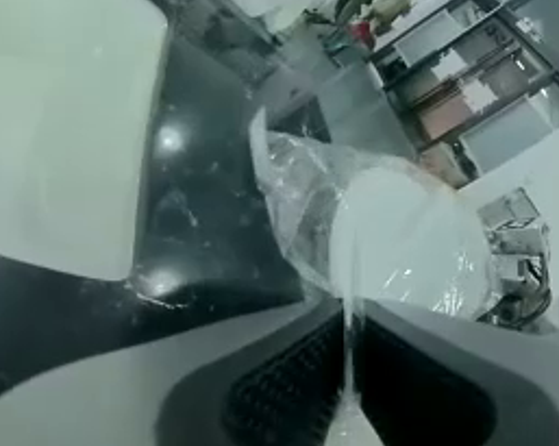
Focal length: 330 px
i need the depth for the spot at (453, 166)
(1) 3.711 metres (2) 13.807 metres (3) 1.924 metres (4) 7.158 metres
1
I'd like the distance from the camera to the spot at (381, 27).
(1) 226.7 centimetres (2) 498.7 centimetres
2
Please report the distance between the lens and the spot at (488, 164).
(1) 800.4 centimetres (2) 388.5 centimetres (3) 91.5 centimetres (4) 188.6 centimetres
2
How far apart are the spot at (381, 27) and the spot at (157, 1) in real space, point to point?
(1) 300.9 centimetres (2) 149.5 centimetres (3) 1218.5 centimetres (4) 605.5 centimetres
4
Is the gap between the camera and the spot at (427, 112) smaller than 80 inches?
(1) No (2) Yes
1
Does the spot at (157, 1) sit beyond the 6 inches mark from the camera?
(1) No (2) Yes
2
